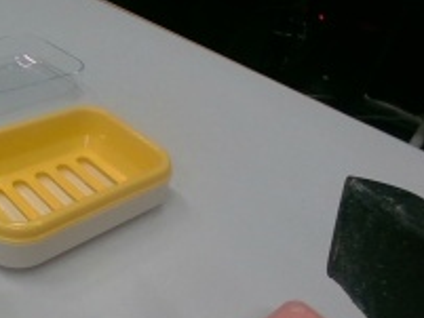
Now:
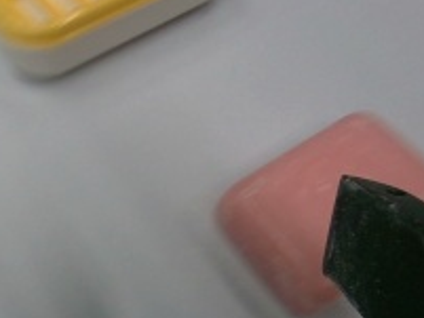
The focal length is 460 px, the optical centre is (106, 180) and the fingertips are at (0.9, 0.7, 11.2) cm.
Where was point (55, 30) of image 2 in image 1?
[31, 228]
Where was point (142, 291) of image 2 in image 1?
out of view
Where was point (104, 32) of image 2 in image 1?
[76, 231]
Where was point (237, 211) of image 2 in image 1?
out of view
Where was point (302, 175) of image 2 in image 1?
out of view
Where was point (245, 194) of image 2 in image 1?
out of view
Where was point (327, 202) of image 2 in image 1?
out of view
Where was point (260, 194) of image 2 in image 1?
out of view
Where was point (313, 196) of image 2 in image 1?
out of view
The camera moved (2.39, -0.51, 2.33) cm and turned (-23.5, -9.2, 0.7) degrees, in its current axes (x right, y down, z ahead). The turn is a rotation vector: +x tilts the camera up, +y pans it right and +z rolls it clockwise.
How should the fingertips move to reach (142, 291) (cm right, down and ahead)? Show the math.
Same point in image 1: out of view, so can't triangulate
Depth by eye ≈ 17.9 cm
Right of the camera = (x − centre x) × depth ÷ focal length = (142 − 106) × 17.9 ÷ 460 = 1.4 cm
Down from the camera = (y − centre y) × depth ÷ focal length = (291 − 180) × 17.9 ÷ 460 = 4.3 cm
From the fingertips = (right, down, depth) − fingertips = (1.4, 4.3, 17.9) − (0.9, 0.7, 11.2) = (0.5, 3.6, 6.7) cm
Would closing now pinch that exact spot? no
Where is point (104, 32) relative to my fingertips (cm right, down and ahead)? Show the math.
Same point in image 1: (76, 231)
Lens distortion: small
Without the rotation = (76, 231) rotated by (23.5, 9.2, -0.7) degrees = (151, 37)
Shift in x = 151 − 104 = 47 px
Pixels from centre = 151 − 106 = 45 px
Depth = (focal length × move right − pixels from centre × move ahead) ÷ shift = (460 × 2.39 − 45 × 2.33) ÷ 47 = (1099.4 − 104.85) ÷ 47 = 994.55 ÷ 47 = 21.2 cm
Right of the camera = (x − centre x) × depth ÷ focal length = (104 − 106) × 21.2 ÷ 460 = -0.1 cm
Down from the camera = (y − centre y) × depth ÷ focal length = (32 − 180) × 21.2 ÷ 460 = -6.8 cm
From the fingertips = (right, down, depth) − fingertips = (-0.1, -6.8, 21.2) − (0.9, 0.7, 11.2) = (-1.0, -7.5, 10.0) cm
Would closing now pinch that exact spot? no
